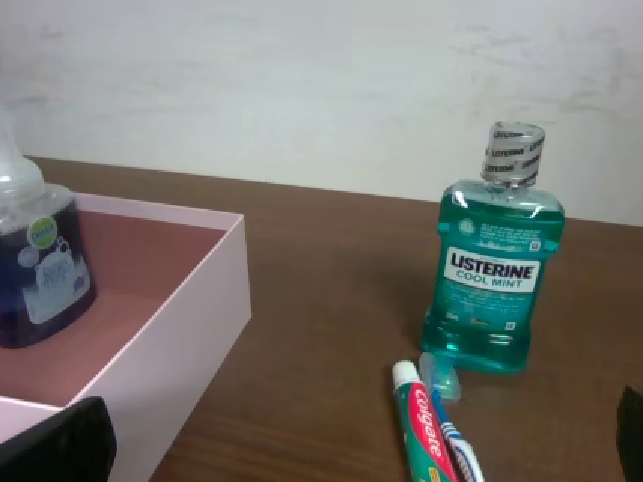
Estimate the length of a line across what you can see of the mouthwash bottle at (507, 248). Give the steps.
Physical span ≈ 6.9 cm
Edge pixels: (438, 231), (546, 258)
Apparent span = √((546 - 438)² + (258 - 231)²) = 111 px
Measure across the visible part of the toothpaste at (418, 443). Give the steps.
Physical span ≈ 2.3 cm
Edge pixels: (405, 448), (442, 435)
Apparent span = √((442 - 405)² + (448 - 435)²) = 39 px
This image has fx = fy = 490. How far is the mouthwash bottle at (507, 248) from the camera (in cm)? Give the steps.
Depth = focal length × physical span / apparent span = 490 × 6.9 / 111 = 30.5 cm
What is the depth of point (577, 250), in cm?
52.8
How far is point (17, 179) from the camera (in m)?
0.324
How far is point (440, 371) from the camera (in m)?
0.332
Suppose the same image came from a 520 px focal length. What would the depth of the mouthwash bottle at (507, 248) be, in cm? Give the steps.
Depth = focal length × physical span / apparent span = 520 × 6.9 / 111 = 32.3 cm
